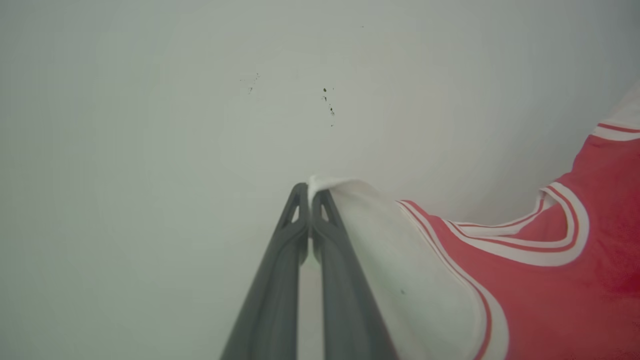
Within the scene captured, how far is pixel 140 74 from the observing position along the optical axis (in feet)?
1.17

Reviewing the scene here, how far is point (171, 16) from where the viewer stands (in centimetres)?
33.2

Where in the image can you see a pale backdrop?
(149, 125)

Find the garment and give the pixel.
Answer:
(550,300)
